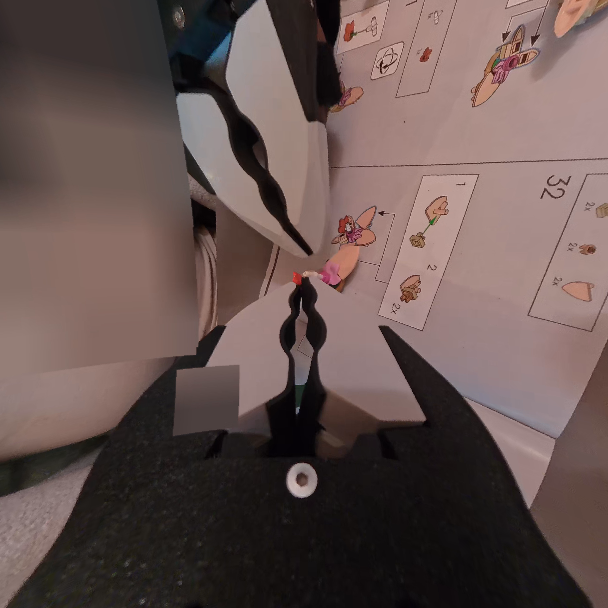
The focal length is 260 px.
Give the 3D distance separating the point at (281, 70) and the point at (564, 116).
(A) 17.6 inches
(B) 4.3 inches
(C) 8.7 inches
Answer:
B
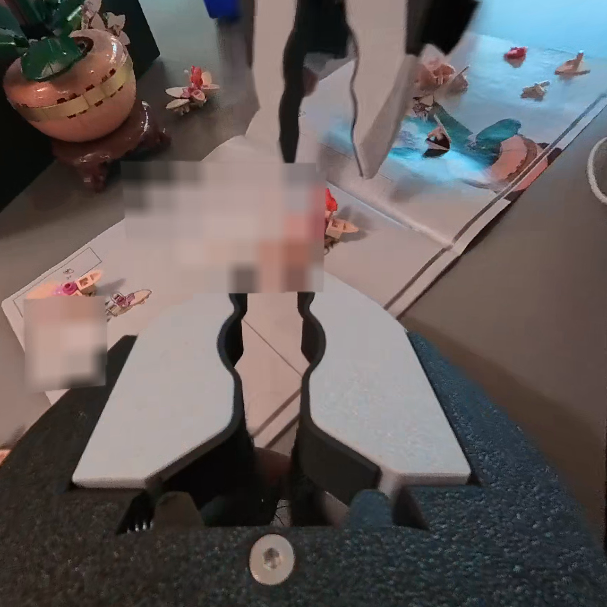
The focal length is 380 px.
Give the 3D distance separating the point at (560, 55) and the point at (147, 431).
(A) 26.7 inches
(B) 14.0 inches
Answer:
B
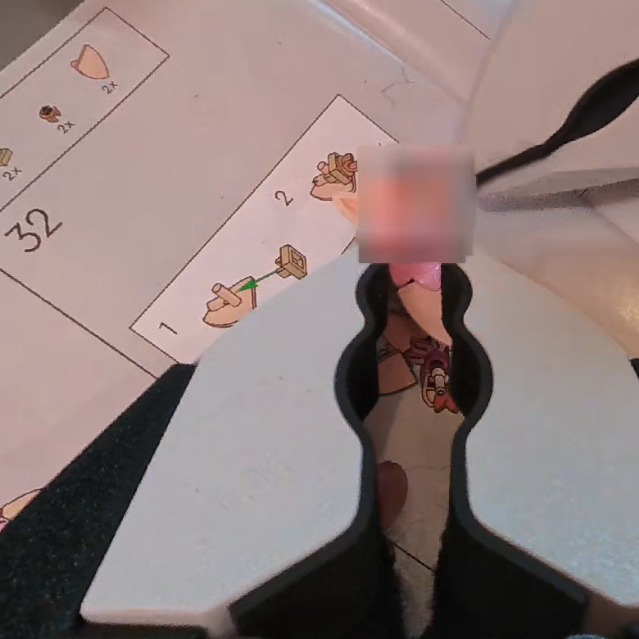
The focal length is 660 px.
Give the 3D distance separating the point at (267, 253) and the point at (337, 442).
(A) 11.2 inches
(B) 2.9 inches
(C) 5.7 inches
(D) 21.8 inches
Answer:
B
